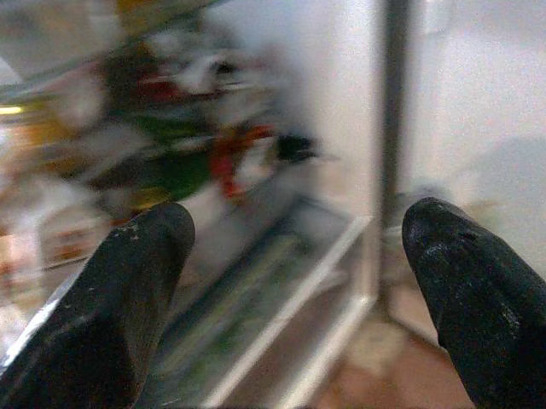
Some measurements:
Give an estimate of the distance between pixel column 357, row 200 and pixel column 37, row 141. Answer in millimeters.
Just about 453 millimetres.

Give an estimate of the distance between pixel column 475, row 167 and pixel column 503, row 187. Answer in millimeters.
Just about 38 millimetres.

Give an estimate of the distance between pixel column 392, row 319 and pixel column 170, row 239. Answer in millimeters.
Just about 786 millimetres.

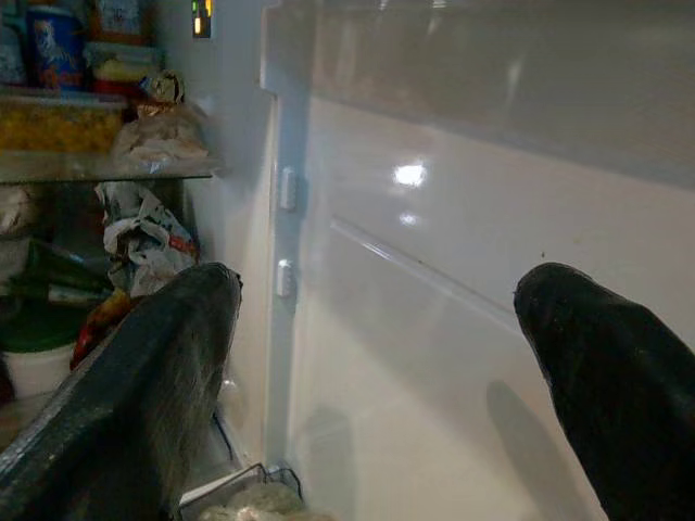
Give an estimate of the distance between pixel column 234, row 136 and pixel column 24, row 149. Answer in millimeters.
Just about 258 millimetres.

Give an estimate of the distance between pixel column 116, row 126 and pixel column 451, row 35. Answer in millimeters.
Just about 476 millimetres.

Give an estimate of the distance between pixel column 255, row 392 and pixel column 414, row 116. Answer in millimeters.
Just about 384 millimetres.

